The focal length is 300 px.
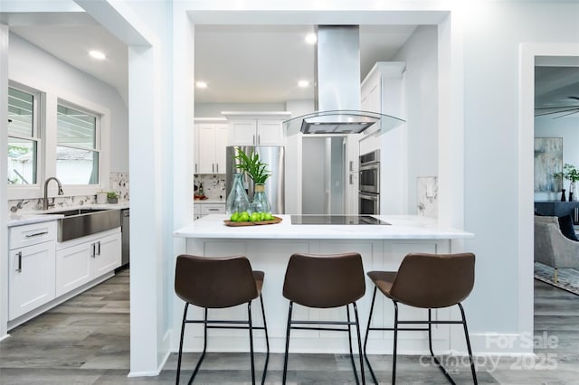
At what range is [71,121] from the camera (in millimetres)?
4125

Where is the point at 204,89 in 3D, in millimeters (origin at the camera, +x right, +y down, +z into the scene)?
(-1339, -1623, 4711)

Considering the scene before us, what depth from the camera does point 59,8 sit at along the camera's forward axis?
1880 mm

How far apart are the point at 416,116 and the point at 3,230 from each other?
3615mm

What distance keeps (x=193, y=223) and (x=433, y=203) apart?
6.40 feet

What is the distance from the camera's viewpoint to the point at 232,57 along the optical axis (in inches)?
141

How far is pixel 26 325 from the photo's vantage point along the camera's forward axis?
255 centimetres

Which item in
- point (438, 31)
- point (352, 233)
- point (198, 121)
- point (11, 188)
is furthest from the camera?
point (198, 121)

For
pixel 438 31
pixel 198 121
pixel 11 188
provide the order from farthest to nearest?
pixel 198 121
pixel 11 188
pixel 438 31

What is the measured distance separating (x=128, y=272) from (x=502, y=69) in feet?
15.2

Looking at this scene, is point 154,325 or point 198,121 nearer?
point 154,325

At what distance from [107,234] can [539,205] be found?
764 cm

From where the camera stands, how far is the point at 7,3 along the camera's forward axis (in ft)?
6.54

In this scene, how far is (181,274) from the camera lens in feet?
5.29

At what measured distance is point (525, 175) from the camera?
2.08 meters

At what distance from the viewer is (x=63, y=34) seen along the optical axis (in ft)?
10.0

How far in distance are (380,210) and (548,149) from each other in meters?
5.42

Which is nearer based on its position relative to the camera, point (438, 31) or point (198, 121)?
point (438, 31)

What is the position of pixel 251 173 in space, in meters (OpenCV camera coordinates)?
(-0.29, -0.14, 2.25)

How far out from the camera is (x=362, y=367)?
63.2 inches

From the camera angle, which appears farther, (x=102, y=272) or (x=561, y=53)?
(x=102, y=272)

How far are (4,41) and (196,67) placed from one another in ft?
6.17

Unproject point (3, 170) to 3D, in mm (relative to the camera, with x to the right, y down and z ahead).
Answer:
(-2228, -172, 2340)
